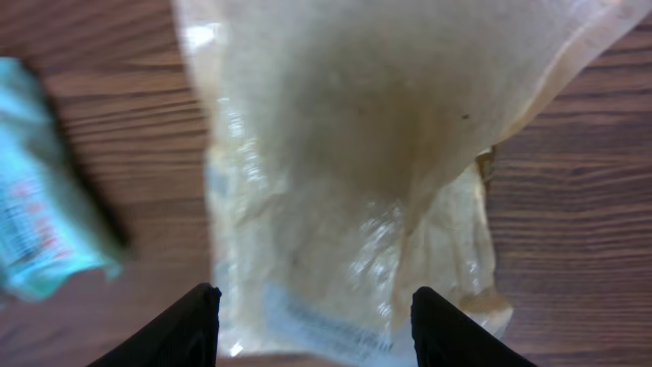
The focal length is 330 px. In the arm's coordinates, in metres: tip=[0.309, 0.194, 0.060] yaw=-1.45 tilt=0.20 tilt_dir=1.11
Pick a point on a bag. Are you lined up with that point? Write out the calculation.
Bag: pixel (361, 91)
Spot straight below the gripper: (346, 211)
Error right in the picture ≈ 0.004 m
Error up in the picture ≈ 0.056 m
Picture right, in the arm's axes = (cos(yaw), sin(yaw)) = (cos(-1.45), sin(-1.45)) = (0.121, -0.993)
Picture up, in the arm's axes = (-sin(yaw), cos(yaw)) = (0.993, 0.121)
Move = error right * picture right + error up * picture up = 0.004 * (0.121, -0.993) + 0.056 * (0.993, 0.121) = (0.056, 0.003) m
New position = tip + move = (0.309, 0.194) + (0.056, 0.003) = (0.365, 0.197) m
Distance to move = sqrt(0.056^2 + 0.003^2) = 0.056 m
Lined up (within 0.02 m)? 0.056 >= 0.02, so no
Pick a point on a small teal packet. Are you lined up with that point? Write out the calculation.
Small teal packet: pixel (57, 239)
Spot straight below the gripper: (346, 211)
Error right in the picture ≈ -0.142 m
Error up in the picture ≈ -0.016 m
Picture right, in the arm's axes = (cos(yaw), sin(yaw)) = (cos(-1.45), sin(-1.45)) = (0.121, -0.993)
Picture up, in the arm's axes = (-sin(yaw), cos(yaw)) = (0.993, 0.121)
Move = error right * picture right + error up * picture up = -0.142 * (0.121, -0.993) + (-0.016) * (0.993, 0.121) = (-0.033, 0.139) m
New position = tip + move = (0.309, 0.194) + (-0.033, 0.139) = (0.276, 0.333) m
Distance to move = sqrt((-0.033)^2 + 0.139^2) = 0.143 m
Lined up (within 0.02 m)? 0.143 >= 0.02, so no
